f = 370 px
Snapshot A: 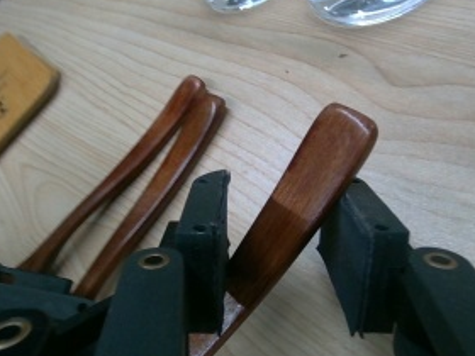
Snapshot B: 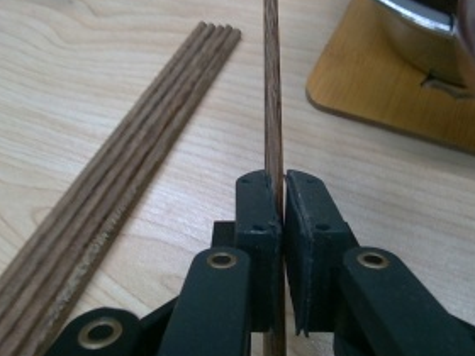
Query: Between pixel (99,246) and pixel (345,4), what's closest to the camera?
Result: pixel (99,246)
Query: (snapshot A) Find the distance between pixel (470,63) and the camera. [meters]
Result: 0.124 meters
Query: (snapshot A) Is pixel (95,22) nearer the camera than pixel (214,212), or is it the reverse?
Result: pixel (214,212)
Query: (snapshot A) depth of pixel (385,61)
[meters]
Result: 0.141 meters
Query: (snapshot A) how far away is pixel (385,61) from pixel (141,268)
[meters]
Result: 0.122 meters
